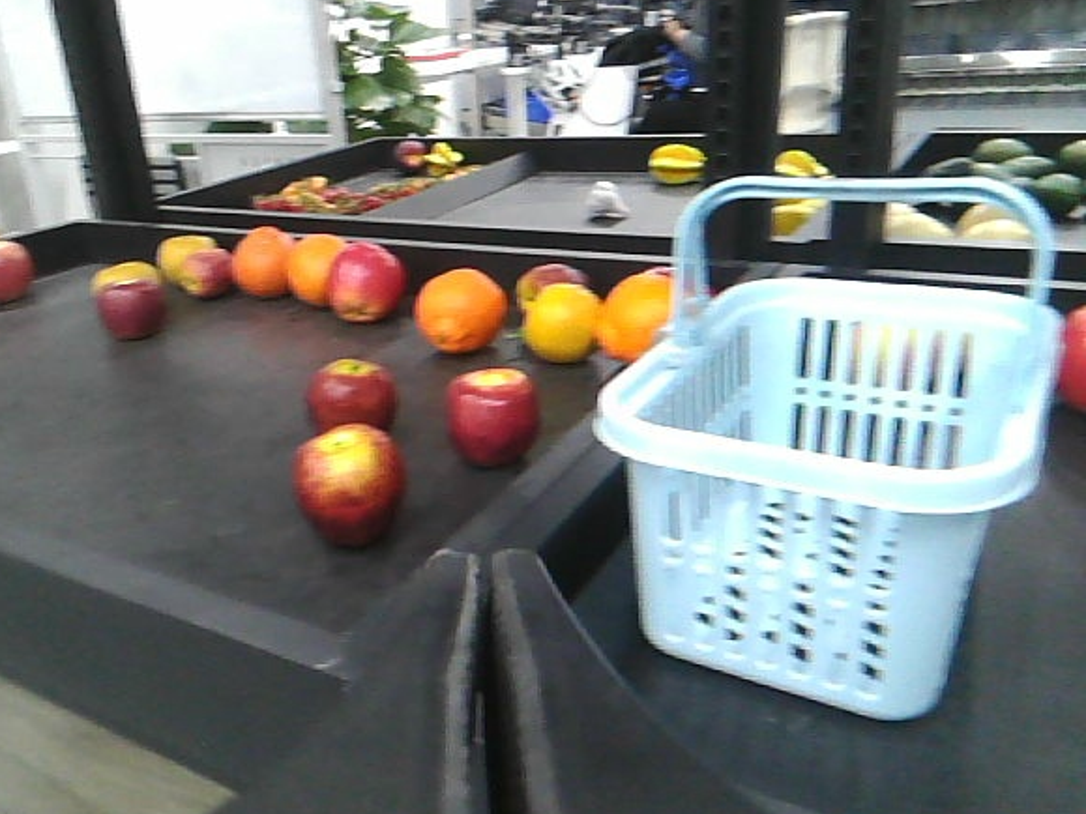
Set the gripper width for the pale blue basket at x=834, y=478: how wide is it?

20.8 cm

The pale blue basket at x=834, y=478 — depth?

40.4 cm

